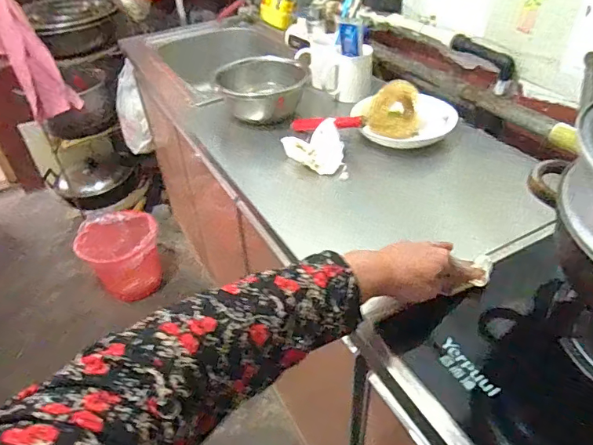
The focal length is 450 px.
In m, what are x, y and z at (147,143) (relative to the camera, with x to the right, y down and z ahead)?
(-0.523, -0.278, 1.601)

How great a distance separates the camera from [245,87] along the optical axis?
0.927m

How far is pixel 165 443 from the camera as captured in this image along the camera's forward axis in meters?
0.268

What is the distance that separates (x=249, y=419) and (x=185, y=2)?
5.433ft

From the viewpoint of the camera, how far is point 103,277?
1.436 metres

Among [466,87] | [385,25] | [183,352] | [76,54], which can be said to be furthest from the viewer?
[76,54]

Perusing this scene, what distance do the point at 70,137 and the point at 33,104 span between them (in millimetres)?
193

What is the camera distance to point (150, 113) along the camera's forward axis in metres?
1.519

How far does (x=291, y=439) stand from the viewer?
119.1 cm

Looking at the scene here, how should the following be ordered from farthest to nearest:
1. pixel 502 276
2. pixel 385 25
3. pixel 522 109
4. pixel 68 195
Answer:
pixel 68 195 > pixel 385 25 > pixel 522 109 > pixel 502 276

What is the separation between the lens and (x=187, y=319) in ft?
1.041

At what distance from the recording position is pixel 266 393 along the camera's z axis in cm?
123.9

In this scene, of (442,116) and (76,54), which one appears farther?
(76,54)

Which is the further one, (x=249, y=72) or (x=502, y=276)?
(x=249, y=72)

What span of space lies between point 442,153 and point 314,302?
1.836 feet

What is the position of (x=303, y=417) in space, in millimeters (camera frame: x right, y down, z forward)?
(18, 524, 1219)

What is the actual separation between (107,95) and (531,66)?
1394 millimetres

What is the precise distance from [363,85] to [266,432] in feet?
2.974

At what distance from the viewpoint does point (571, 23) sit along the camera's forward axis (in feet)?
2.374

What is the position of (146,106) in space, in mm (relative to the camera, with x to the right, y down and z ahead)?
(-501, -386, 1518)

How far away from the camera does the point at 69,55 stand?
1.516 m

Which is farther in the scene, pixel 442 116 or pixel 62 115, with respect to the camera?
pixel 62 115

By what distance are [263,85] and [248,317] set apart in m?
0.684
